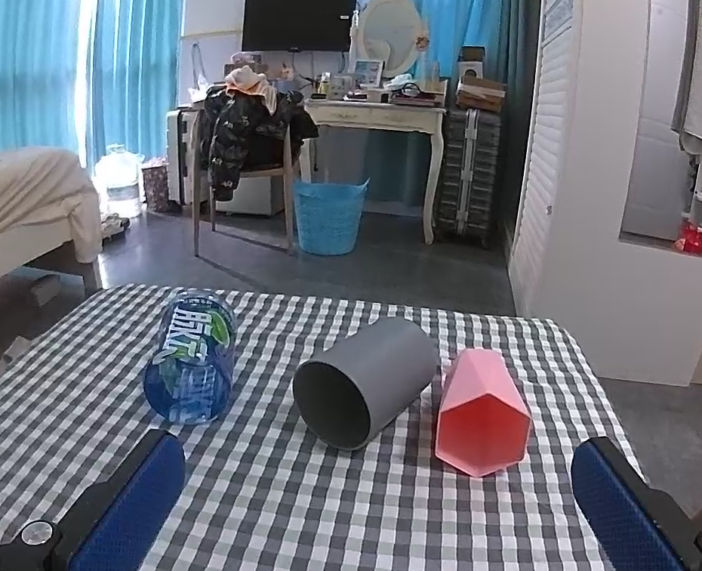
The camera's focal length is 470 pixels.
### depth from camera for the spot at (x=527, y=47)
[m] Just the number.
2.20

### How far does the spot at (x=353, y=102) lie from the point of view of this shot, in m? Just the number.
2.25

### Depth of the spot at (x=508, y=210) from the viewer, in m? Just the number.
2.34

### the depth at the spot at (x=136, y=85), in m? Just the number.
3.06

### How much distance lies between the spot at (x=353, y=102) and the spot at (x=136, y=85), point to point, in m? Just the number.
1.94

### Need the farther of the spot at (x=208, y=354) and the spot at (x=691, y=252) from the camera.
spot at (x=691, y=252)

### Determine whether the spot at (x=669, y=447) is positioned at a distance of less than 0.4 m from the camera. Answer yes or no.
No

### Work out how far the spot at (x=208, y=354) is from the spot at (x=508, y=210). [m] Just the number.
2.27

